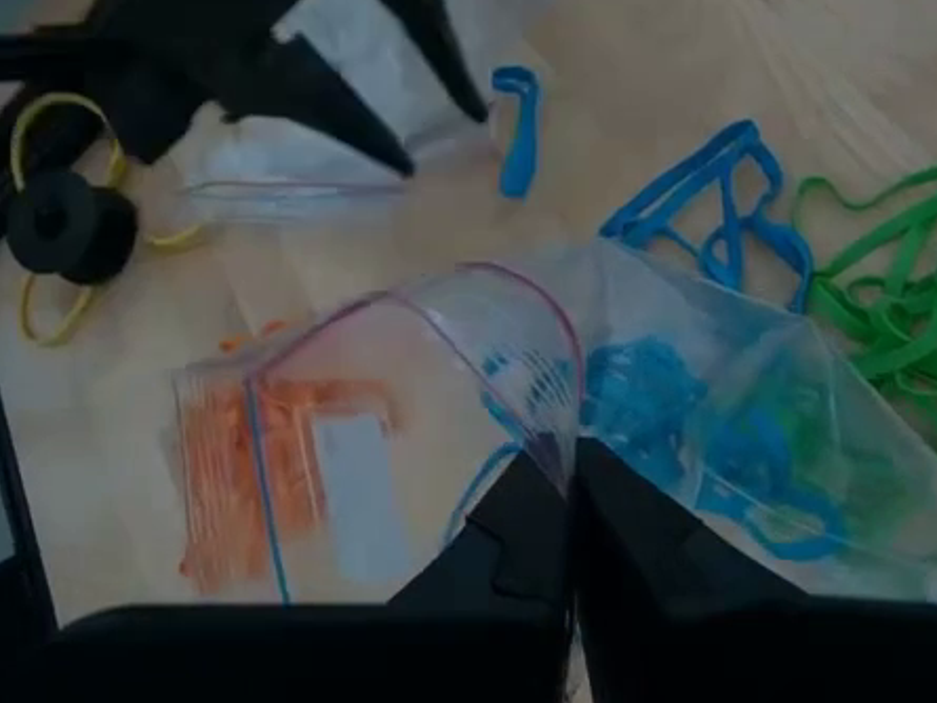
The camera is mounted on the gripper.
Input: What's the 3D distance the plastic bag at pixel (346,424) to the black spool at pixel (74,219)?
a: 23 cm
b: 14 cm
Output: a
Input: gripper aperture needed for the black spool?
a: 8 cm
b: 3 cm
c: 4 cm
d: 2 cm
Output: a
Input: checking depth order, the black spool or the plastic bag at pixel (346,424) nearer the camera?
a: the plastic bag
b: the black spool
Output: a
